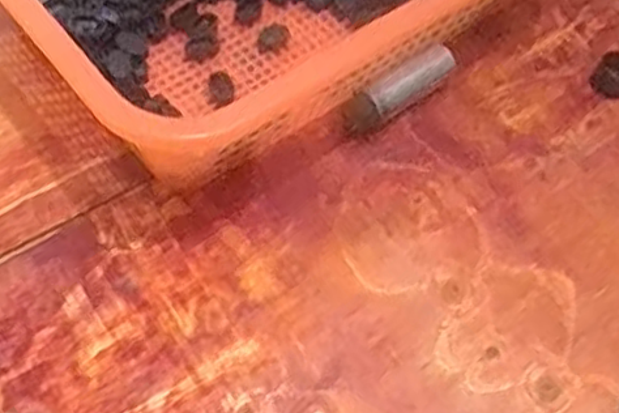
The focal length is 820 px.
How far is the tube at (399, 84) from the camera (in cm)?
49.7
